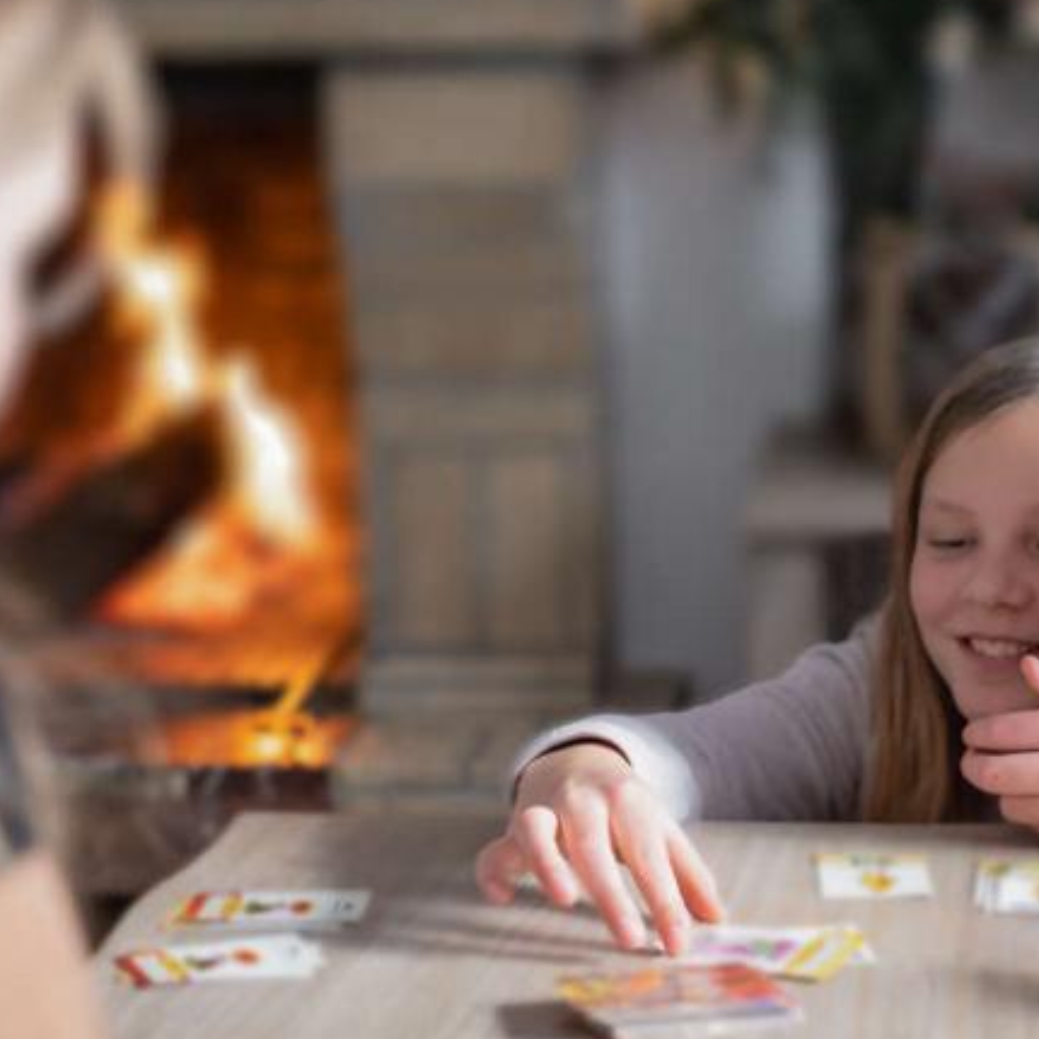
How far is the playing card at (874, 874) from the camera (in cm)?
153.1
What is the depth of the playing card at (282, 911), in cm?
148.4
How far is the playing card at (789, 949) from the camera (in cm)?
139.7
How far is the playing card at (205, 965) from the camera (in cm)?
138.6
